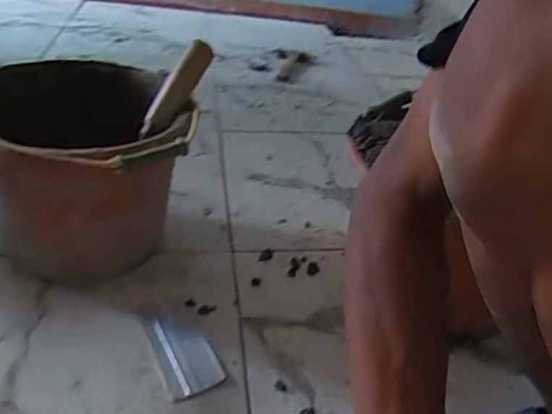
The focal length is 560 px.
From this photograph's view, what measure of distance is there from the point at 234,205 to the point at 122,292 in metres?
0.236

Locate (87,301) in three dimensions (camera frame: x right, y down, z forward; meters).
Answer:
(-0.213, 0.107, 0.641)

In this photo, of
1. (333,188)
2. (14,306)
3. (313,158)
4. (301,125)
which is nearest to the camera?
(14,306)

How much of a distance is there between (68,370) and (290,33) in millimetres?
1372

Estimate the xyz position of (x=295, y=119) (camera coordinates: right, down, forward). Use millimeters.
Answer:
(41, -180, 1162)

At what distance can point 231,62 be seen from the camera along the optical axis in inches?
57.05

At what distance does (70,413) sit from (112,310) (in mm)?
138

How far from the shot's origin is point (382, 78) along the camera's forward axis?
4.748 feet

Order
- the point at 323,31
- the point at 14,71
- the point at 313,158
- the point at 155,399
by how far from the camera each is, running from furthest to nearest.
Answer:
the point at 323,31, the point at 313,158, the point at 14,71, the point at 155,399

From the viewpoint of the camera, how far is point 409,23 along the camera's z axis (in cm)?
185.3

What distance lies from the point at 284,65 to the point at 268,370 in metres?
1.036

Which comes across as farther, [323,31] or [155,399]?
[323,31]

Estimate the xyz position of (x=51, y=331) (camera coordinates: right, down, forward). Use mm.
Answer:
(-235, 130, 594)

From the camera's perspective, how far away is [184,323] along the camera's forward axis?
618mm

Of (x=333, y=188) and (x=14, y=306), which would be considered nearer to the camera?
(x=14, y=306)

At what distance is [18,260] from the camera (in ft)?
2.125

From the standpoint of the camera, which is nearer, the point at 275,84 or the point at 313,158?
the point at 313,158

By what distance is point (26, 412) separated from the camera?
1.662ft

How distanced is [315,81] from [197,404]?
100.9 centimetres

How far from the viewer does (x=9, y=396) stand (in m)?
0.519

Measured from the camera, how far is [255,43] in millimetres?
1607

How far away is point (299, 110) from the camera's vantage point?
47.38 inches

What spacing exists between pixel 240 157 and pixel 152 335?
0.443m
